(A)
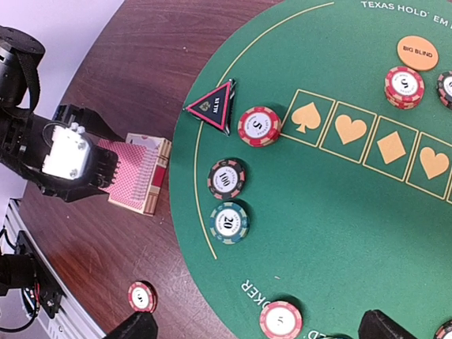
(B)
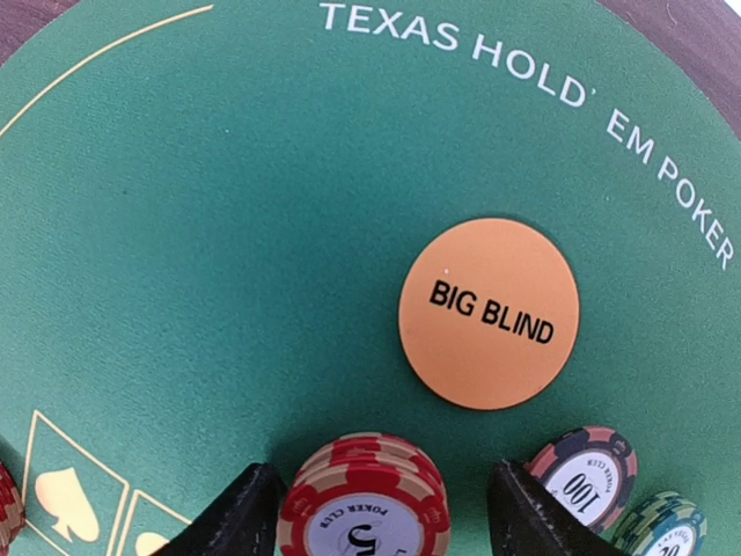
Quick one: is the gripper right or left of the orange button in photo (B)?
left

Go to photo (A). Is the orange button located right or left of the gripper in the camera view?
right

